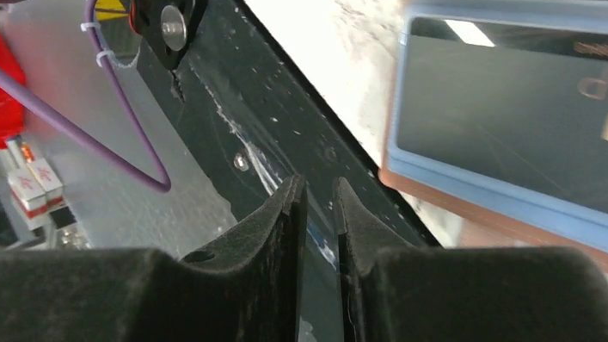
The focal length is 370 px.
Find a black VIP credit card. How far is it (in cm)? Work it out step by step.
Position in the image: (545, 108)
Opposite edges: (537, 191), (553, 30)
Size in pixels = sqrt((553 - 537)**2 + (191 - 30)**2) = 162 px
Physical size ~ 5.3 cm
Depth = focal length * physical size / size in pixels = 370 * 5.3 / 162 = 12.1 cm
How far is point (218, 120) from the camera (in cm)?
25.4
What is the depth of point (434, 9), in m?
0.136
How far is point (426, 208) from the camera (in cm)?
17.2
